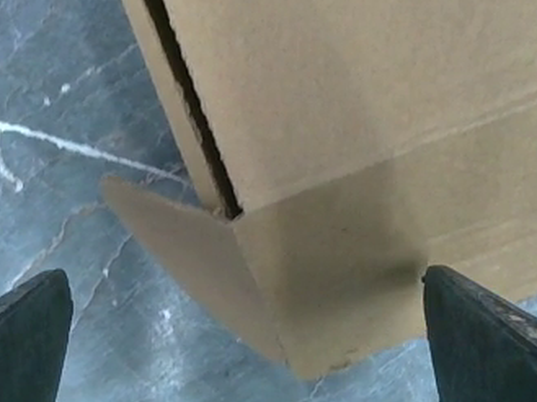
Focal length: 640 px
The approach-axis offset between the TCP and the ready-made brown cardboard box near <457, 38> is 30mm.
